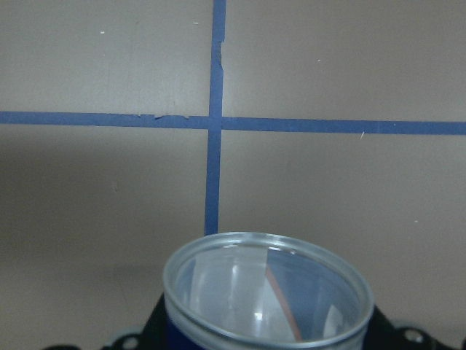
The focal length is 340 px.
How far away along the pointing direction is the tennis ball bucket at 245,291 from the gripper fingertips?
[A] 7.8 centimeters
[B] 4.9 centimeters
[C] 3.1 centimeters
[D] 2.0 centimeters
[C]

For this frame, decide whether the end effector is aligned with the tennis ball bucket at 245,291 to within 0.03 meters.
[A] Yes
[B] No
[A]

